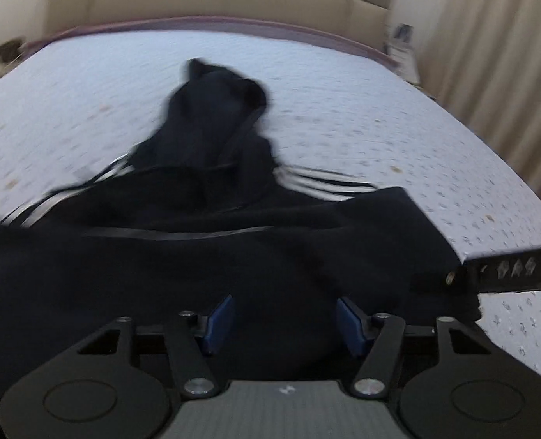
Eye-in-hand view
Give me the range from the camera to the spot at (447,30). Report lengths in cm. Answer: 132.3 centimeters.
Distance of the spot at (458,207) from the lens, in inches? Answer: 15.6 inches.
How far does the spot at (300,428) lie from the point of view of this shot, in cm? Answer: 4.7 centimeters.
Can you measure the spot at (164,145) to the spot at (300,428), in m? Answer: 0.325 meters.
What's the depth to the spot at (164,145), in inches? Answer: 12.4 inches.
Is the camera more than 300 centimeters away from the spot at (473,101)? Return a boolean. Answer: False
